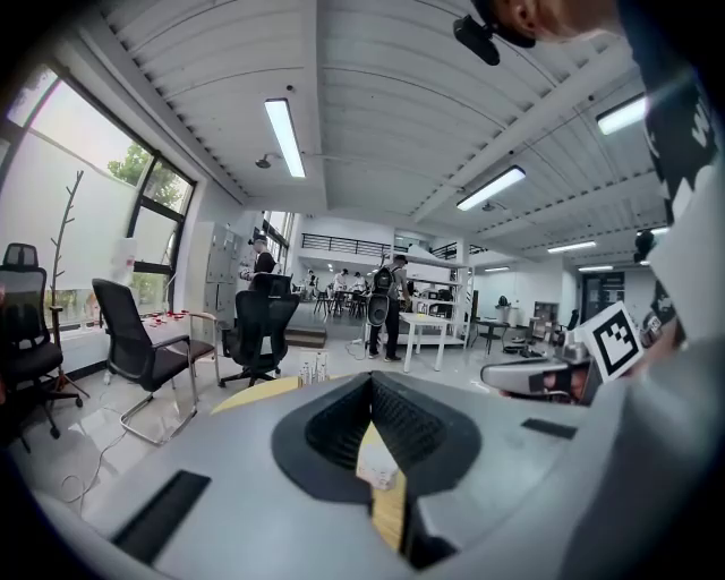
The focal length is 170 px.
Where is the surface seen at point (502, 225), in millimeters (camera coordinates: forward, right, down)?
(3197, 3154, -1452)

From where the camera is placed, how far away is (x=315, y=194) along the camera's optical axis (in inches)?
125.52

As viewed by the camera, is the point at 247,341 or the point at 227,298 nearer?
the point at 247,341

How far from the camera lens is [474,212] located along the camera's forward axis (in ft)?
9.91

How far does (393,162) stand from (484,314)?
5393 millimetres

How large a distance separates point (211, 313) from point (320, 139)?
291.2cm

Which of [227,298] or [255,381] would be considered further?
[227,298]

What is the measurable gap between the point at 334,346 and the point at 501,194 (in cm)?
401.0

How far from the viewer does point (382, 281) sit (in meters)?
2.45

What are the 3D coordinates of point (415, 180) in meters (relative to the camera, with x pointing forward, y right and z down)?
(2.470, 0.809, -1.774)

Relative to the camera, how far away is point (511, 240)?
3.86 metres

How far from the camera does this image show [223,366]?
5.221ft

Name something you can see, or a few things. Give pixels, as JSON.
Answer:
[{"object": "container", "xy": [378, 468]}]

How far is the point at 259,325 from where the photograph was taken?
1196mm

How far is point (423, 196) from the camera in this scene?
2.90 meters

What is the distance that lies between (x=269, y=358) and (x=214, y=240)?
2148 millimetres

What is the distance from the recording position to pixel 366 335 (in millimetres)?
3221

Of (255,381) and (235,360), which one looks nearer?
(235,360)
